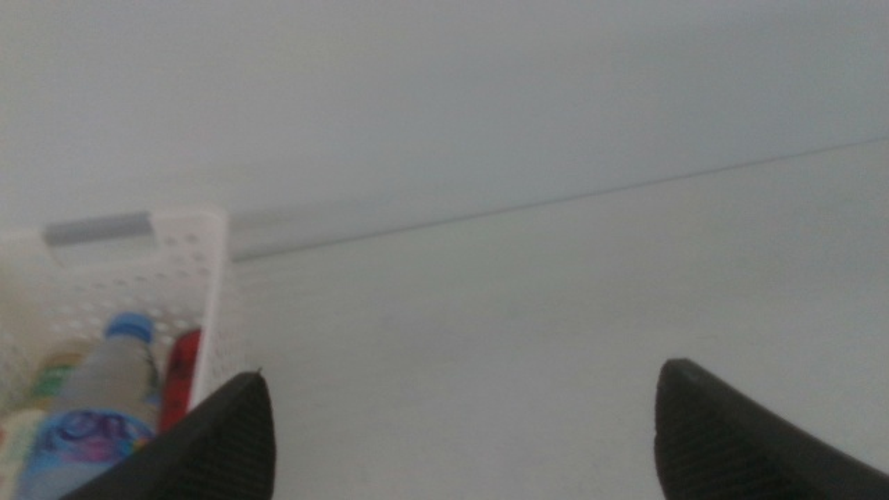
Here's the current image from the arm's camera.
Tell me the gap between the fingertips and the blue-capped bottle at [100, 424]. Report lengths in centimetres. About 33.9 cm.
